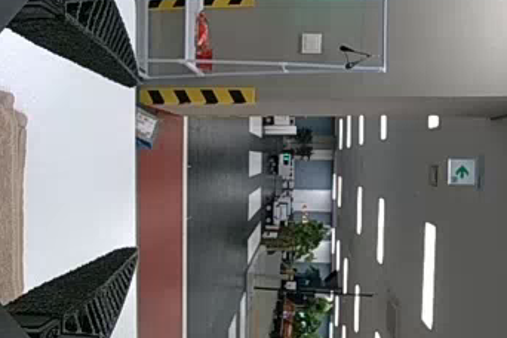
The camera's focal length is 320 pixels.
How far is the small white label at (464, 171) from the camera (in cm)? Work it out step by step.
Actual size ≈ 24.5 cm
Edge pixels: (448, 171), (476, 171)
Size in the image = 476 - 448 = 28 px
Depth = focal length * actual size / size in the image = 320 * 24.5 / 28 = 280.0 cm
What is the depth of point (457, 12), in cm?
192.6
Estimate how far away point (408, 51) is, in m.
1.966
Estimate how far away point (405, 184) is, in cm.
491.9
